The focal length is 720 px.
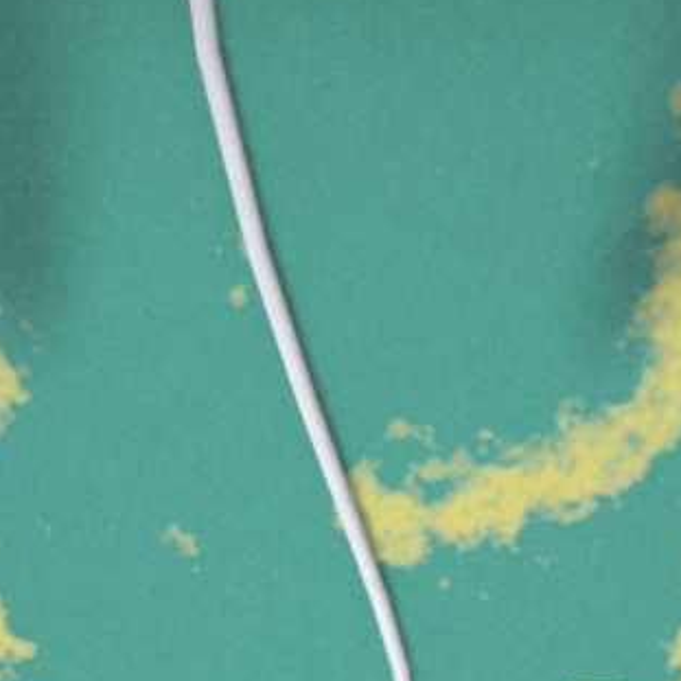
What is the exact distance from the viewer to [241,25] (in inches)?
4.88

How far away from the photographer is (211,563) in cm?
14.6

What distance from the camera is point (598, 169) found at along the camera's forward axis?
0.13 m

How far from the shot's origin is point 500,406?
0.14 meters

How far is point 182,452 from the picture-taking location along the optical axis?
0.14 meters

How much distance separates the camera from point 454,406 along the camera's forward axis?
139mm

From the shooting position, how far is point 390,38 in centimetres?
12.5

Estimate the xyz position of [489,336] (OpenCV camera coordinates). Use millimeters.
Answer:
(28, 0, 136)

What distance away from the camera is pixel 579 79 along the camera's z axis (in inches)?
4.99

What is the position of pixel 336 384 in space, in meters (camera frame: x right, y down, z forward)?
(-0.001, 0.009, 0.138)

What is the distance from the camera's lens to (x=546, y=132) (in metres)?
0.13

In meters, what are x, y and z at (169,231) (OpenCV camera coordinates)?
(-0.030, -0.019, 0.131)
